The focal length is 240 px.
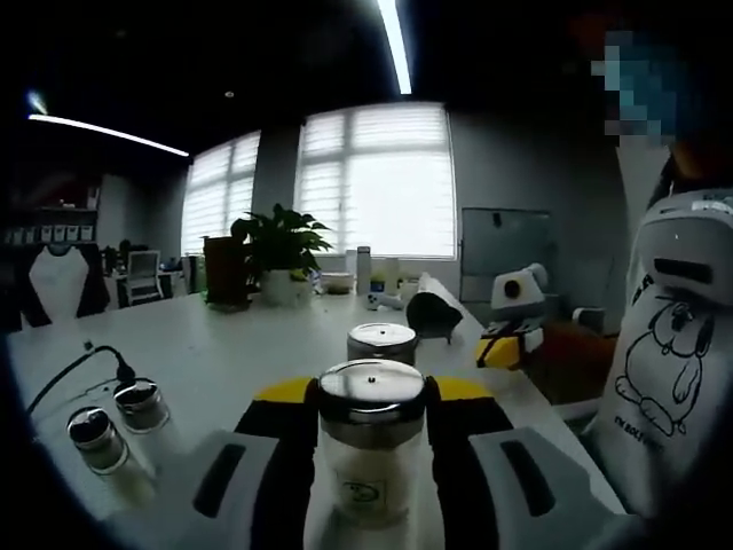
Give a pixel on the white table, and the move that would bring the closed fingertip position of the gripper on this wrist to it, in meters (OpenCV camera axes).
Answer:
(218,355), offset (-0.286, 0.104, 0.233)

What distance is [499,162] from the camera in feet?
6.753

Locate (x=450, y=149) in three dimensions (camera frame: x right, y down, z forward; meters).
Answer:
(0.808, -1.292, 2.208)

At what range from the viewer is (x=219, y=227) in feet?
9.585

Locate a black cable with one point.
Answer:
(77, 362)

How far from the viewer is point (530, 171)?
1.966 meters

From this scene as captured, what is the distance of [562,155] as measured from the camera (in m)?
1.816

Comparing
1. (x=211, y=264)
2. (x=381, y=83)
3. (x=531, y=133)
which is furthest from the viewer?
(x=381, y=83)

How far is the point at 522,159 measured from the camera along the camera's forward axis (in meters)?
1.983

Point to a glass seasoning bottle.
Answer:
(369,457)

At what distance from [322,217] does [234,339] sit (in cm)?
228.7

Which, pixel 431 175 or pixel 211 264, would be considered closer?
pixel 211 264

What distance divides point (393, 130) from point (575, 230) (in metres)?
2.279

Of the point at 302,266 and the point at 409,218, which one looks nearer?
the point at 302,266

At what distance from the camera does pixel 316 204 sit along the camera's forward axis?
102.09 inches

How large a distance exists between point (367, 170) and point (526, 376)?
2508 millimetres

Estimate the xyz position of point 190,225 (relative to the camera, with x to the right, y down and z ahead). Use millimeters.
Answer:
(-3029, -778, 3067)

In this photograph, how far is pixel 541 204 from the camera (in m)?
1.961

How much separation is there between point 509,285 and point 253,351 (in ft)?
1.475

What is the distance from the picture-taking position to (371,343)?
0.543 feet

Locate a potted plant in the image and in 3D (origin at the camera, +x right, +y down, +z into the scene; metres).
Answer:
(281, 250), at (-0.334, -0.079, 0.818)
